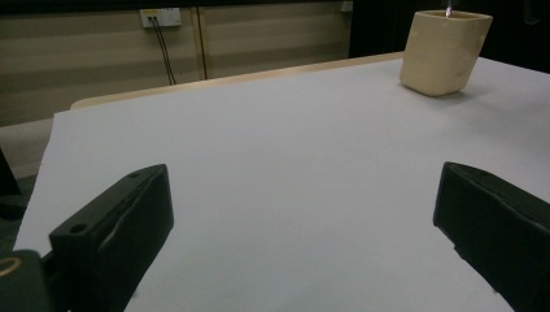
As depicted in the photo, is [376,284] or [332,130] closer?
[376,284]

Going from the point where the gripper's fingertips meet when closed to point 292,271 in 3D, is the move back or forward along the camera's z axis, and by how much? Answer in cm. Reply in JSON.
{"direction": "forward", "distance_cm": 7.5}

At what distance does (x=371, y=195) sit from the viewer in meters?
0.249

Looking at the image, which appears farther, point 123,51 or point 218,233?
point 123,51

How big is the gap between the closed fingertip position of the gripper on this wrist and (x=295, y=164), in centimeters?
17.1

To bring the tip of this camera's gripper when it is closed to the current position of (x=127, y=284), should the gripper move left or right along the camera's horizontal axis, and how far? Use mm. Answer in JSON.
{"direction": "left", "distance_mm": 45}

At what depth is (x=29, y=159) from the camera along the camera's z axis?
1244 mm

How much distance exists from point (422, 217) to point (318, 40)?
1.725m

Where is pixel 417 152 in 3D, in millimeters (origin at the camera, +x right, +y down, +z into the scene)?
(153, -4, 303)

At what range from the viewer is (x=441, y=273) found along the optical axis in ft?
0.614

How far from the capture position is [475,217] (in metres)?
0.078

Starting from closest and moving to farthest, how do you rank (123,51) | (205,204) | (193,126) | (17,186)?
1. (205,204)
2. (193,126)
3. (17,186)
4. (123,51)

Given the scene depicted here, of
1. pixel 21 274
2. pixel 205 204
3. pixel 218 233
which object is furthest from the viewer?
pixel 205 204

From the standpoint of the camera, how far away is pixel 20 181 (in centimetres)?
112.3

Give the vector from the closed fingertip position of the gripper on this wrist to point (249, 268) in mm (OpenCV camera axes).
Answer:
(-27, 68, 76)

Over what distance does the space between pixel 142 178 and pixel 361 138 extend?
0.936ft

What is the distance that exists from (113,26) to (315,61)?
1152 millimetres

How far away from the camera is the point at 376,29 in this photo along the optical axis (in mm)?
1326

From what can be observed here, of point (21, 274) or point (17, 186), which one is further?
point (17, 186)

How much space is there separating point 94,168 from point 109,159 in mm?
18

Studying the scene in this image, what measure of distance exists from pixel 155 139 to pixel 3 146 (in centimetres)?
146.9

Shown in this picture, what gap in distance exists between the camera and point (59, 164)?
28.1 cm

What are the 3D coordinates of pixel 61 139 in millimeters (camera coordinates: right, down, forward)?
(-245, -19, 320)

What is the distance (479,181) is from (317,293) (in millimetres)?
130

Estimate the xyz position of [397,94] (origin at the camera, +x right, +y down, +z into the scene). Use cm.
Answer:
(18.9, -9.6, 43.5)

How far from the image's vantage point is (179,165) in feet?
0.922

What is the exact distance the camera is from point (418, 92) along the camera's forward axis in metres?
0.438
